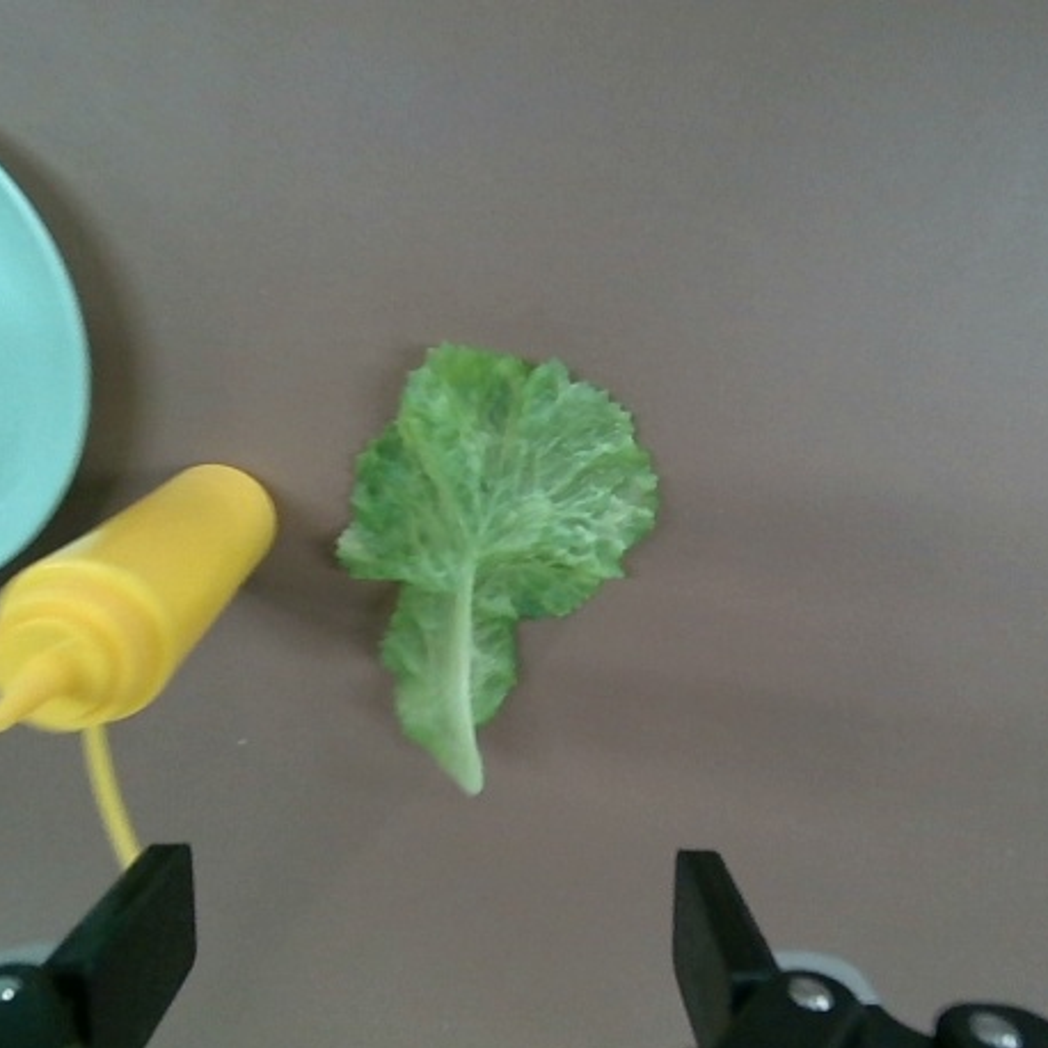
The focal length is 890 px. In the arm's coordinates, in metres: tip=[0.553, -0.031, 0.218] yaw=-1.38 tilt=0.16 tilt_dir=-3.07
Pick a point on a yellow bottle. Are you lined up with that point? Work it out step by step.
Yellow bottle: pixel (129, 605)
Spot straight below the gripper: (476, 575)
Offset right in the picture ≈ -0.085 m
Offset up in the picture ≈ 0.029 m, ignoring height (the point only appears below the landing spot because of the viewpoint)
Picture right, in the arm's axes = (cos(yaw), sin(yaw)) = (cos(-1.38), sin(-1.38)) = (0.190, -0.982)
Picture up, in the arm's axes = (-sin(yaw), cos(yaw)) = (0.982, 0.190)
Move = offset right · picture right + offset up · picture up = -0.085 · (0.190, -0.982) + 0.029 · (0.982, 0.190) = (0.012, 0.089) m
New position = tip + move = (0.553, -0.031) + (0.012, 0.089) = (0.565, 0.058) m
Length of the move = √(0.012² + 0.089²) = 0.090 m
Lined up (within 0.02 m)? 0.090 ≥ 0.02, so no
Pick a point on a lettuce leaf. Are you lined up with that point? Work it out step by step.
Lettuce leaf: pixel (490, 532)
Spot straight below the gripper: (476, 575)
Offset right in the picture ≈ 0.005 m
Offset up in the picture ≈ 0.017 m
Picture right, in the arm's axes = (cos(yaw), sin(yaw)) = (cos(-1.38), sin(-1.38)) = (0.190, -0.982)
Picture up, in the arm's axes = (-sin(yaw), cos(yaw)) = (0.982, 0.190)
Move = offset right · picture right + offset up · picture up = 0.005 · (0.190, -0.982) + 0.017 · (0.982, 0.190) = (0.018, -0.002) m
New position = tip + move = (0.553, -0.031) + (0.018, -0.002) = (0.571, -0.033) m
Length of the move = √(0.018² + (-0.002)²) = 0.018 m
Lined up (within 0.02 m)? 0.018 < 0.02, so yes
